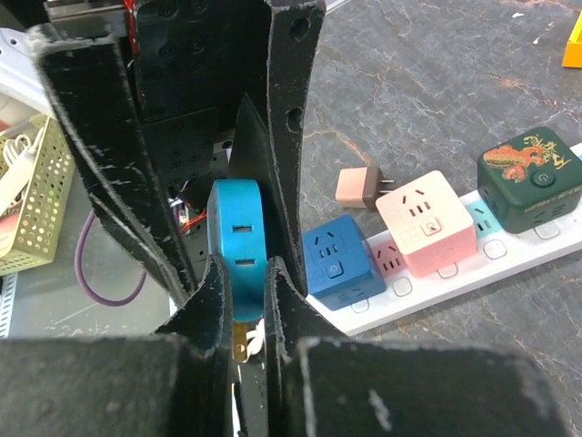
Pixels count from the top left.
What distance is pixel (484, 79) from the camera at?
45.8 cm.

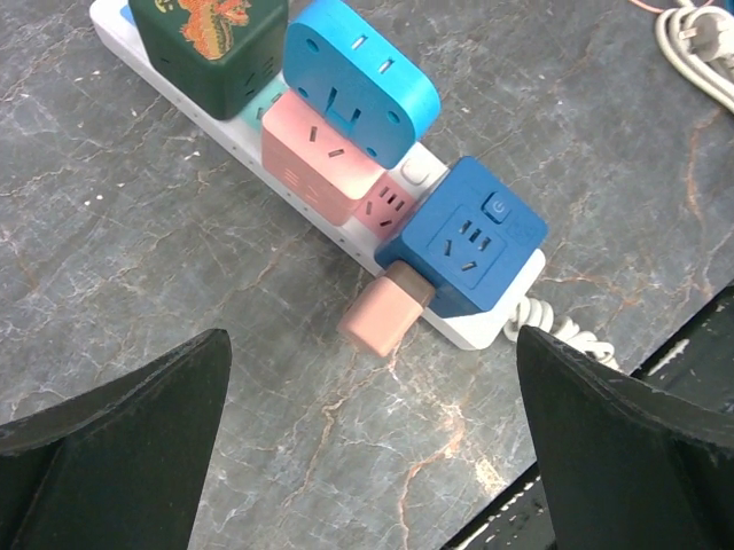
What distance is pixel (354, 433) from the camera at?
30.2 cm.

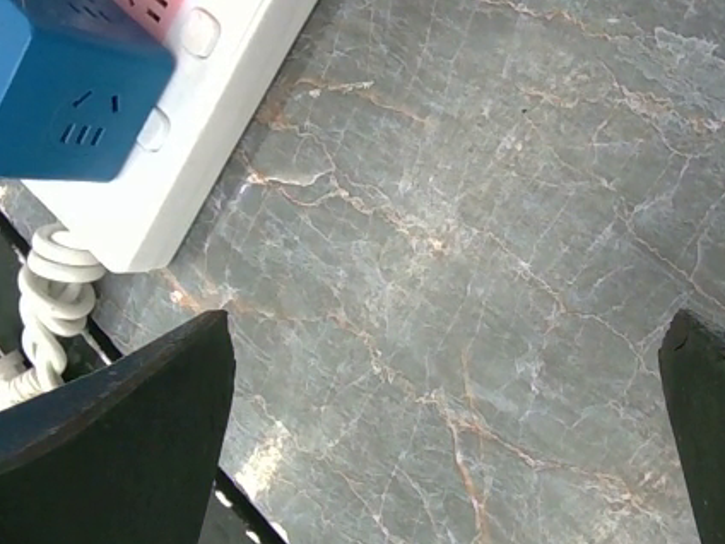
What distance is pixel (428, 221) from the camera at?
27.2 cm.

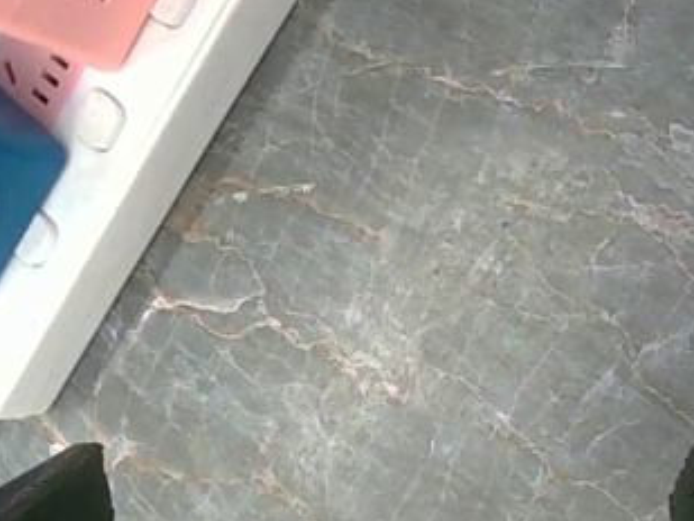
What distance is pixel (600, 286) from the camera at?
25.7 cm.

